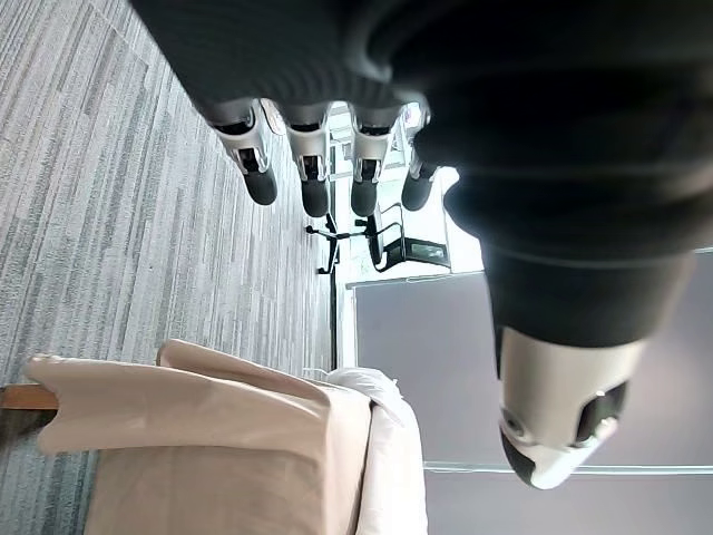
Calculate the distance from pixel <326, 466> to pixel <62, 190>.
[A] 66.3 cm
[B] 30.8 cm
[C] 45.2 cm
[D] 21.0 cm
A
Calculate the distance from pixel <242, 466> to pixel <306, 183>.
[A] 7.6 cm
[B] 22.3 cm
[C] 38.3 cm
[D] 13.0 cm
C
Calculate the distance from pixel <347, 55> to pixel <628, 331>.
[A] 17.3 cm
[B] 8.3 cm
B
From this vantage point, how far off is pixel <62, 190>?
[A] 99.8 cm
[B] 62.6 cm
B
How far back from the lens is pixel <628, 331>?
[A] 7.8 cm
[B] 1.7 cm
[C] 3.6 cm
A
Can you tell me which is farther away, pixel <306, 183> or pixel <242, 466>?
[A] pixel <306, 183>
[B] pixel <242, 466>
B
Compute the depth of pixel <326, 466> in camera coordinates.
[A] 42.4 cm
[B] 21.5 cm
A
